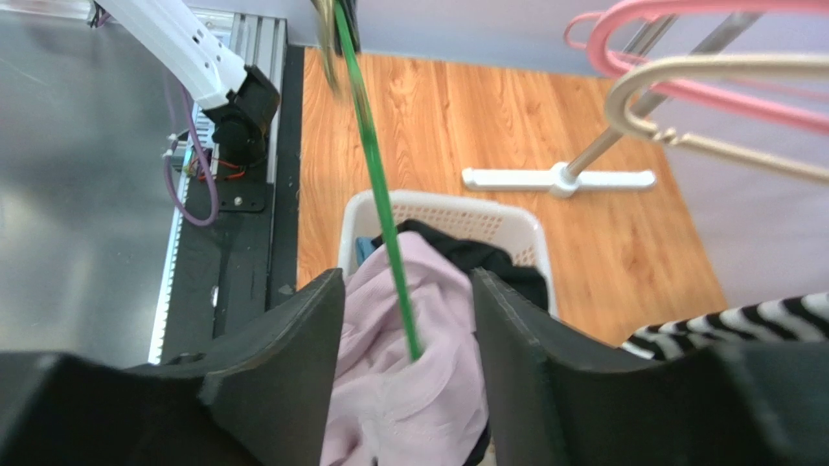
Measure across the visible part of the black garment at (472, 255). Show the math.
True size ≈ 19.6 cm
Opposite edges: (403, 222), (547, 292)
Size in pixels = √((547 − 403)² + (292 − 222)²) = 160 px
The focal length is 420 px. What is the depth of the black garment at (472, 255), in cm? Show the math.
Depth = focal length × true size ÷ size in pixels = 420 × 19.6 ÷ 160 = 51.5 cm
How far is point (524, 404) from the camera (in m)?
0.09
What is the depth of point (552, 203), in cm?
71.9
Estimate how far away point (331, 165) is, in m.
0.66
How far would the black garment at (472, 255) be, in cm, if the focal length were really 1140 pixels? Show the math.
Depth = focal length × true size ÷ size in pixels = 1140 × 19.6 ÷ 160 = 139.7 cm
